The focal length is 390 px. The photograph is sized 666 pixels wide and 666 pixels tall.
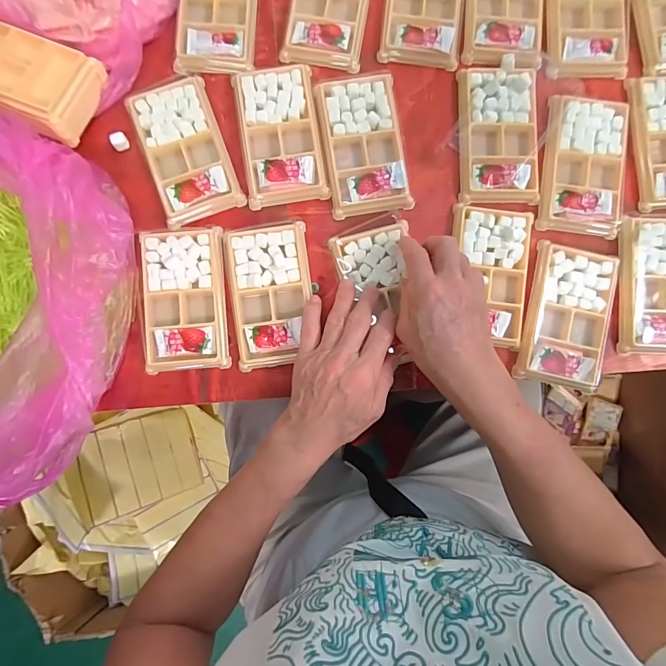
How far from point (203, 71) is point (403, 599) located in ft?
1.639

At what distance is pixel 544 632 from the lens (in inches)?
7.80

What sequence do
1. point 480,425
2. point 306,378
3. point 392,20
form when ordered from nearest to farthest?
point 480,425 < point 306,378 < point 392,20

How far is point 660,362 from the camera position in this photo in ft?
1.249

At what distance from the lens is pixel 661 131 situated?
393 mm

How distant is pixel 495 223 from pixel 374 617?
35.0 cm

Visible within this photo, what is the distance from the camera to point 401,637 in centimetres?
21.9

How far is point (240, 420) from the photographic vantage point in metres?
0.522

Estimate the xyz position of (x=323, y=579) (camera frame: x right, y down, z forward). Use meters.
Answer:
(-0.006, 0.164, 0.253)

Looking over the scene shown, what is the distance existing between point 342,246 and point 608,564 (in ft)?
1.111

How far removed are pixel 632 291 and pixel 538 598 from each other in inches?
12.06

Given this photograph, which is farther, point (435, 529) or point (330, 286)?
point (330, 286)

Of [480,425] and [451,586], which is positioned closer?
[451,586]

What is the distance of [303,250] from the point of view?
388mm

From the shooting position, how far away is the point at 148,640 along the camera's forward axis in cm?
27.9

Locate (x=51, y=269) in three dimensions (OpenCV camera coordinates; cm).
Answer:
(-23.5, -5.3, 33.5)

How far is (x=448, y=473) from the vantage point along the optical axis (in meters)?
0.487

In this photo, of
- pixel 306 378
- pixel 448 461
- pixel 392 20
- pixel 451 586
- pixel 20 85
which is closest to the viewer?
pixel 451 586

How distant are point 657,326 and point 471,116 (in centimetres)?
27.7

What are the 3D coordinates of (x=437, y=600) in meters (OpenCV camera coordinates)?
(0.064, 0.165, 0.232)

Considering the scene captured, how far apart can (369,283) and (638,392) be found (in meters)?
0.727

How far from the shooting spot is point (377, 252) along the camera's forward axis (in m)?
0.384

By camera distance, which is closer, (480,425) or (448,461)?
(480,425)
